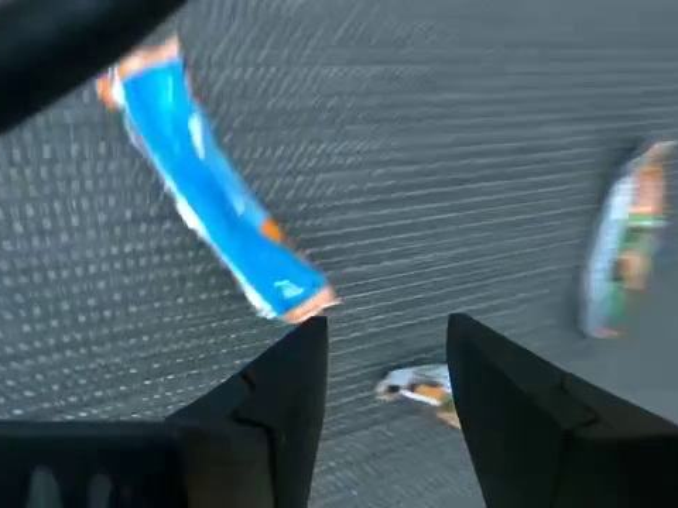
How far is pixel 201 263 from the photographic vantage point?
21.8 centimetres

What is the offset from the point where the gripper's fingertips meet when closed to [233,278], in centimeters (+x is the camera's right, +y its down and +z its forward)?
(-6.4, -0.8, 11.5)

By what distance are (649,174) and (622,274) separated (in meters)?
0.07

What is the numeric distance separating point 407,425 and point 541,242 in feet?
0.46

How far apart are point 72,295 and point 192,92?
4.11 inches

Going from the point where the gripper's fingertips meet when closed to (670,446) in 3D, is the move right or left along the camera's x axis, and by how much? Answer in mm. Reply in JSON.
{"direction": "right", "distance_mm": 18}

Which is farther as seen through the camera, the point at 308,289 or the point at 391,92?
the point at 391,92

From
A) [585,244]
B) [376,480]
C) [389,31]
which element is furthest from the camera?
[585,244]

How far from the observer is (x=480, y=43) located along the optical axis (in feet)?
0.82

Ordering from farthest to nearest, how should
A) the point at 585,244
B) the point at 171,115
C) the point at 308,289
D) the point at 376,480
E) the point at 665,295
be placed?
the point at 665,295, the point at 585,244, the point at 376,480, the point at 308,289, the point at 171,115

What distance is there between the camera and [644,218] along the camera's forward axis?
0.29 metres

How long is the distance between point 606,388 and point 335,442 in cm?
21.1

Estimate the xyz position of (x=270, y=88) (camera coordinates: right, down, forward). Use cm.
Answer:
(-3.2, -7.8, 21.6)

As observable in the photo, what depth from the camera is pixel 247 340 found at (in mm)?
232

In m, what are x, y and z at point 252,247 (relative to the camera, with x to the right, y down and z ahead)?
(-0.038, -0.003, 0.201)

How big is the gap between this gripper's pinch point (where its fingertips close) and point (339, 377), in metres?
0.15

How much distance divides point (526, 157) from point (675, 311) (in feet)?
0.63

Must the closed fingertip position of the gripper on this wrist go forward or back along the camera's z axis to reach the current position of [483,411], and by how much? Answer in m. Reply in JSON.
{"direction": "back", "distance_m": 0.026}

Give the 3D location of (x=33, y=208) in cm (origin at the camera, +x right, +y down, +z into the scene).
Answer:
(-12.8, -1.9, 19.2)

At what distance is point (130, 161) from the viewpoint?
20.2 centimetres

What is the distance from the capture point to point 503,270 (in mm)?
279

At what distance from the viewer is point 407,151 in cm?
24.5

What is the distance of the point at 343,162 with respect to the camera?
0.768ft

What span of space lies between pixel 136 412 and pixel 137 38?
0.556 ft

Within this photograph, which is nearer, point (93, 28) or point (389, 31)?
point (93, 28)

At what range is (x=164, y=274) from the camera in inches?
8.41

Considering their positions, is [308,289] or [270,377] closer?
[270,377]
